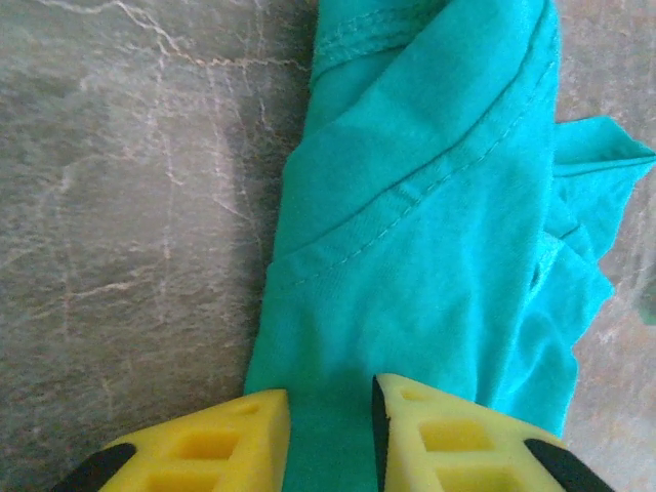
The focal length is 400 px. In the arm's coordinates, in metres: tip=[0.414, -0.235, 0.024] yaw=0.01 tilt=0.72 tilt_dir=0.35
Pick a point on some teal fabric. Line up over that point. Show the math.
Teal fabric: at (449, 217)
Going straight down, the gripper lands at: (328, 396)
Gap right in the picture: about 0.031 m
Gap up in the picture: about 0.040 m
Picture right, in the arm's axes = (cos(yaw), sin(yaw)) = (cos(0.01), sin(0.01)) = (1.000, 0.010)
Picture up, in the arm's axes = (-sin(yaw), cos(yaw)) = (-0.010, 1.000)
Move = gap right * picture right + gap up * picture up = 0.031 * (1.000, 0.010) + 0.040 * (-0.010, 1.000) = (0.031, 0.040) m
Target = tip + move = (0.414, -0.235) + (0.031, 0.040) = (0.445, -0.195) m
Distance to move = sqrt(0.031^2 + 0.040^2) = 0.051 m
Lined up to begin with (within 0.02 m)? 0.051 >= 0.02, so no
